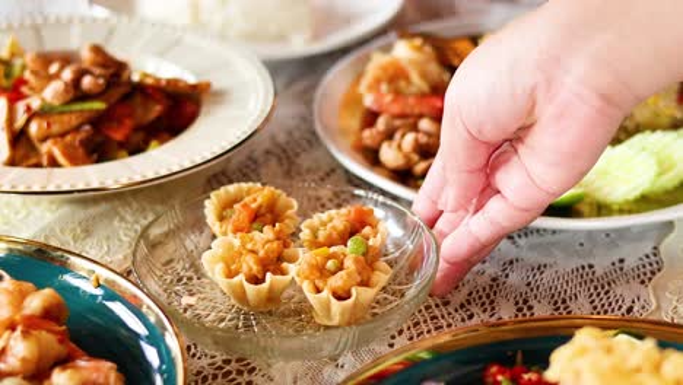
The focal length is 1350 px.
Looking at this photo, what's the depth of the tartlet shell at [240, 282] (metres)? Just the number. 0.684
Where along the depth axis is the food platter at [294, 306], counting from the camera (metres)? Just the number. 0.700
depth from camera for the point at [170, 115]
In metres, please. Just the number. 0.894
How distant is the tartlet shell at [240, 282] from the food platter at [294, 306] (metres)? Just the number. 0.034
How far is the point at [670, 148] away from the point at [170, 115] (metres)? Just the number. 0.323
